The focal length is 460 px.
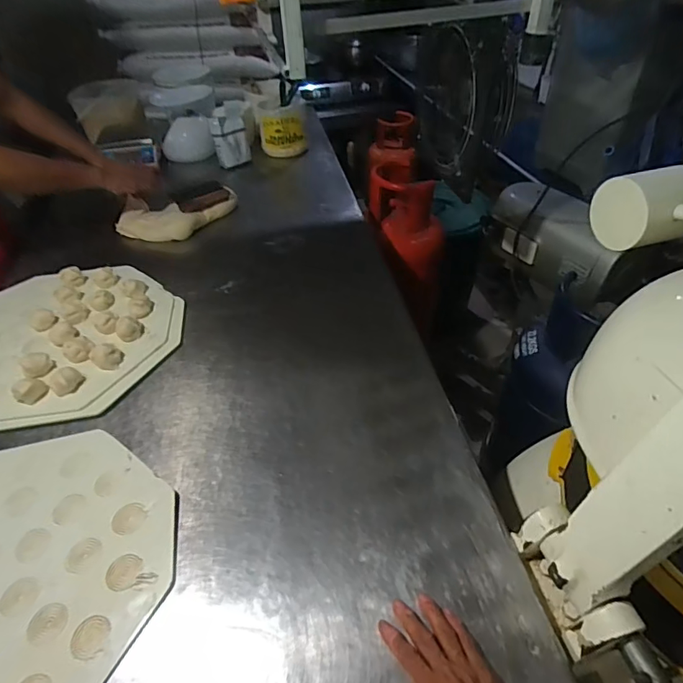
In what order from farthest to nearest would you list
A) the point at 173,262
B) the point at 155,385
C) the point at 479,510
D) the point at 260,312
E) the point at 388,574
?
1. the point at 173,262
2. the point at 260,312
3. the point at 155,385
4. the point at 479,510
5. the point at 388,574

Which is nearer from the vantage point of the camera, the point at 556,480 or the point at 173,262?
the point at 556,480

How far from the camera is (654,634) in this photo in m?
0.55

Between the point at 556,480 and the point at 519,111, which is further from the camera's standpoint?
the point at 519,111

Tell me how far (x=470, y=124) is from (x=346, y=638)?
92.1 centimetres

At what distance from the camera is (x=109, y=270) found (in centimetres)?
98.2

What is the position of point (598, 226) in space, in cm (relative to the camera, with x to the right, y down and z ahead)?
(36.1, -16.1, 64.9)

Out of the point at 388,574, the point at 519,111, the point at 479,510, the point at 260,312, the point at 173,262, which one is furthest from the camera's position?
the point at 519,111

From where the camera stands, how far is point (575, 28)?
1217 millimetres

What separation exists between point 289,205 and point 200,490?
0.84m

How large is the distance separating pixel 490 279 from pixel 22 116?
1778 mm

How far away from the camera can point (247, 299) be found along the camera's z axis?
956mm

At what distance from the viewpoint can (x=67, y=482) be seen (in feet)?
2.17

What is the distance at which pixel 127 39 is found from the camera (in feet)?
6.08

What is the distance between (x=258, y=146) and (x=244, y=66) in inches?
16.22

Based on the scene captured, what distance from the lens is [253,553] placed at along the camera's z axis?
1.920 ft

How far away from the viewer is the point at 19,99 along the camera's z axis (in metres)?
1.13

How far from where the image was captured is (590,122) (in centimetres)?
141.3

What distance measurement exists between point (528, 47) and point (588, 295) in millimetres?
603

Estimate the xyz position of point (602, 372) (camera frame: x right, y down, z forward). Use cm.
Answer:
(29.2, 3.4, 51.6)

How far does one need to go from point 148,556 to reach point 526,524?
474 mm

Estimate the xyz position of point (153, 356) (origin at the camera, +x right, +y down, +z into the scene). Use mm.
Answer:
(-336, 27, 824)

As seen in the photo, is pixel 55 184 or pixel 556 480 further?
pixel 55 184
